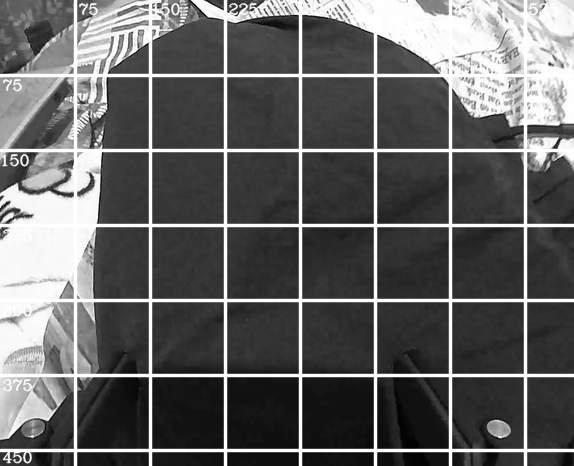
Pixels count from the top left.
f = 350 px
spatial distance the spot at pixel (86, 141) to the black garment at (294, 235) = 40 cm
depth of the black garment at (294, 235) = 12 cm
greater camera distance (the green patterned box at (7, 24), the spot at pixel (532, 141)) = the green patterned box at (7, 24)
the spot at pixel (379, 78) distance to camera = 16 cm
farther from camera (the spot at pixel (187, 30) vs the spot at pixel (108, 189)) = the spot at pixel (187, 30)
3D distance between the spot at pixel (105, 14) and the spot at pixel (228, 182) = 74 cm
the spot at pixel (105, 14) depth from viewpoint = 57 cm
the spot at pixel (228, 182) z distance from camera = 13 cm
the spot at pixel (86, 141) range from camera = 39 cm
